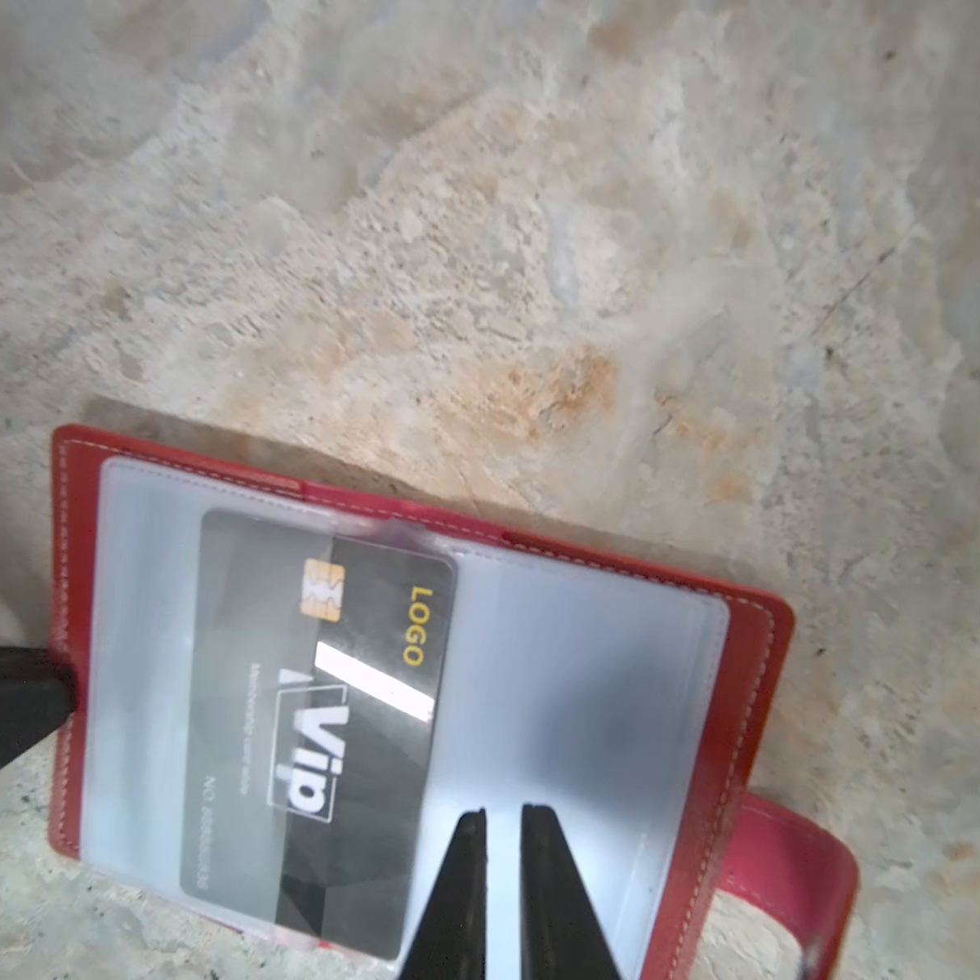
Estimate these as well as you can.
How wide does the black credit card measure?
[A] 0.022 m
[B] 0.014 m
[C] 0.035 m
[D] 0.055 m
Answer: D
The black credit card — how long is it?
[A] 0.153 m
[B] 0.049 m
[C] 0.086 m
[D] 0.027 m
Answer: C
How far are the red card holder at <752, 848> and the black credit card at <322, 617> from each other?
[A] 0.217 m
[B] 0.049 m
[C] 0.103 m
Answer: C
